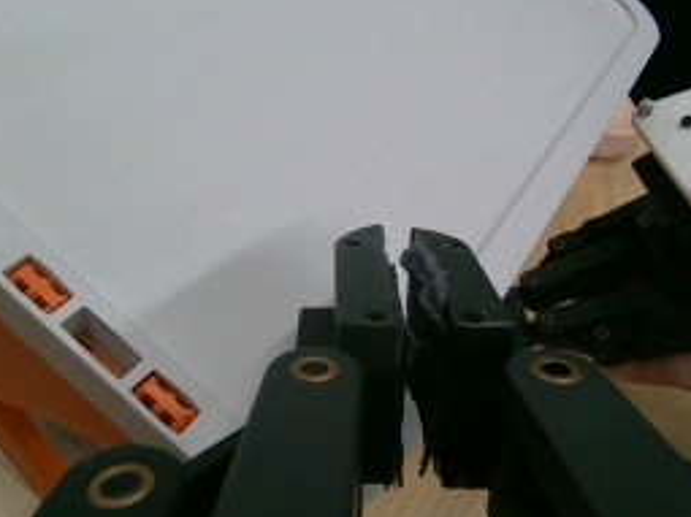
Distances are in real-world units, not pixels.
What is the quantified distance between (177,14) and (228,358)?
0.273ft

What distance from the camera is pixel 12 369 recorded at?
0.397ft

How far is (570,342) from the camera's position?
0.239m

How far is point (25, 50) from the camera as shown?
0.113 meters

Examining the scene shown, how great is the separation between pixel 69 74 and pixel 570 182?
12.1 cm

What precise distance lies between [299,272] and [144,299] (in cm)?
2.9

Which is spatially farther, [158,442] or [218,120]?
[218,120]

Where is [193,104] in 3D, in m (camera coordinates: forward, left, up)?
(0.123, 0.032, 0.032)

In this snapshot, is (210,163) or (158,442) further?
(210,163)

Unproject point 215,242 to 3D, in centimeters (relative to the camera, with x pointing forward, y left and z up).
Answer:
(10.9, 2.4, 0.3)

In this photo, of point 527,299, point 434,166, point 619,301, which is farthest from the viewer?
point 527,299

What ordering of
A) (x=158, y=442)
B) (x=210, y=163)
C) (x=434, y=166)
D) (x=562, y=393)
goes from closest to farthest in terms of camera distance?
1. (x=562, y=393)
2. (x=158, y=442)
3. (x=210, y=163)
4. (x=434, y=166)

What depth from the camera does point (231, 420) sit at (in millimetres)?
90

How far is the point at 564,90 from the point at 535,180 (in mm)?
48

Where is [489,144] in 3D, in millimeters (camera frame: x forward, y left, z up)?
(154, -37, 30)

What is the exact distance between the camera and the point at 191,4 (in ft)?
0.452

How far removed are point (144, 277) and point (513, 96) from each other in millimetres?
119

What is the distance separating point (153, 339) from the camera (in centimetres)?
9.4

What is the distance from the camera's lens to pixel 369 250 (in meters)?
0.093

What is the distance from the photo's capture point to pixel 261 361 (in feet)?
0.328

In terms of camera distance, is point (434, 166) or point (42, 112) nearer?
point (42, 112)

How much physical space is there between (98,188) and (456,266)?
64 millimetres

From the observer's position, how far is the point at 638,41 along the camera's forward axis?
0.215 metres
